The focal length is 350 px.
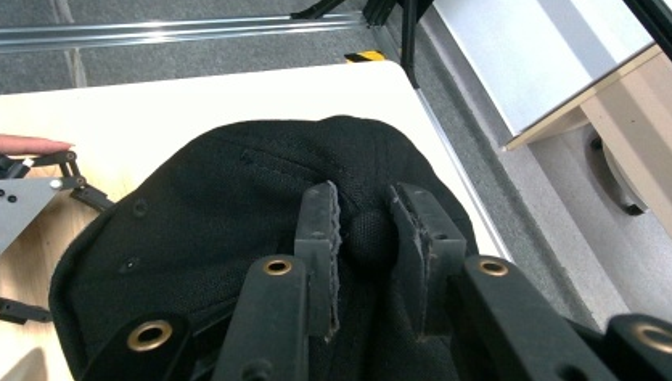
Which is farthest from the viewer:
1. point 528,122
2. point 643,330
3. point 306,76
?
point 528,122

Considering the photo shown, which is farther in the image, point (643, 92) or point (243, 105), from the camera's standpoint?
point (643, 92)

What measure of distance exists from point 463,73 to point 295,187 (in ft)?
5.183

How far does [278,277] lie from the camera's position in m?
0.068

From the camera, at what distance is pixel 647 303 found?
1416 millimetres

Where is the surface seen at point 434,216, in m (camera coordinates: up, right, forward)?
(-0.006, 0.024, 0.086)

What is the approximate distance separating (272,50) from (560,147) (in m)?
1.355

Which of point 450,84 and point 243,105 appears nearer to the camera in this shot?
point 243,105

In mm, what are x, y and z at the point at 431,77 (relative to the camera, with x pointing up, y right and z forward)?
(485, 412, 1500)

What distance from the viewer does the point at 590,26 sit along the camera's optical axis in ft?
3.550

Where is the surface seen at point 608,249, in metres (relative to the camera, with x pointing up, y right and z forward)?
(-0.249, 1.144, 1.457)

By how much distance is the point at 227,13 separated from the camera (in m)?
1.262

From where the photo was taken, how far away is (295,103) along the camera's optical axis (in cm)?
45.8

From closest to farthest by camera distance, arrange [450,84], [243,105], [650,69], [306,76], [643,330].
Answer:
[643,330], [243,105], [306,76], [650,69], [450,84]

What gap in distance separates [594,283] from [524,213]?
383 mm

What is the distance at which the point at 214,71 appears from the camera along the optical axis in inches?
46.55

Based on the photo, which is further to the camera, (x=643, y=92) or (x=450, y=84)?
(x=450, y=84)

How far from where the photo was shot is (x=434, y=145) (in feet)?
1.676

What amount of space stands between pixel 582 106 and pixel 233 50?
123.1cm

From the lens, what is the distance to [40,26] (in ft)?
3.285

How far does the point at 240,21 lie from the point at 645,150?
140.6 cm

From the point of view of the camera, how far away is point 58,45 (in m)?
1.021

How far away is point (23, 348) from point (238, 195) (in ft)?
0.955
